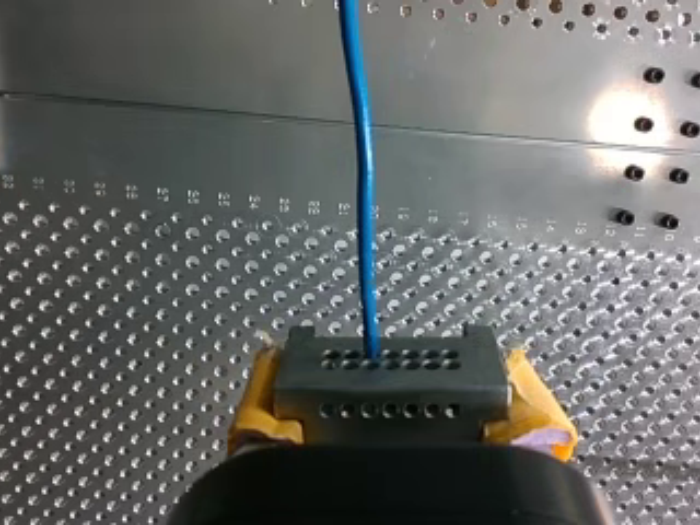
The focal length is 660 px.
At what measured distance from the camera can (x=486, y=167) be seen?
0.429 metres

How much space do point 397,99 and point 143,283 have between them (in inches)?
8.34

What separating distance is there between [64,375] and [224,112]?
0.224 m

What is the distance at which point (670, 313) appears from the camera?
1.489ft

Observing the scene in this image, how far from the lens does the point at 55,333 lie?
47.2 centimetres

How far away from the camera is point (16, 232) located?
0.453m

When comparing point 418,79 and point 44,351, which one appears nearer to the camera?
point 418,79

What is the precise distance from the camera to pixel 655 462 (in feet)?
1.593

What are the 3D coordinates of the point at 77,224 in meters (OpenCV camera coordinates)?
(-0.181, -0.025, 0.450)

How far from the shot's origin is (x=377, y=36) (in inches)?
16.12

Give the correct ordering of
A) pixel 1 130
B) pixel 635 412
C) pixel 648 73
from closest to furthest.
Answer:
1. pixel 648 73
2. pixel 1 130
3. pixel 635 412

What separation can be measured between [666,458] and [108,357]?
0.418 metres

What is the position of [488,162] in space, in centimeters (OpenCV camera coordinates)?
(9.1, -6.5, 42.8)

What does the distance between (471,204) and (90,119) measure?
0.822 ft

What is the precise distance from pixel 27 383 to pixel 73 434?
4.9cm

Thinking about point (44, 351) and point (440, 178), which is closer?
point (440, 178)

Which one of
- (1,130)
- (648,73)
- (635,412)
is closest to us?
(648,73)

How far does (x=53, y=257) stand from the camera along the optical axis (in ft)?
1.499

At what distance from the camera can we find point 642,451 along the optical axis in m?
0.484

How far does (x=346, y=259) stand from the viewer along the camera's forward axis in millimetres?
450

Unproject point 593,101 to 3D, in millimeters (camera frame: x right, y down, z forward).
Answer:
(155, -102, 415)

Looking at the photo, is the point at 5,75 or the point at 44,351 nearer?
the point at 5,75

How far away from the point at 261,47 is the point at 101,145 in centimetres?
12.1
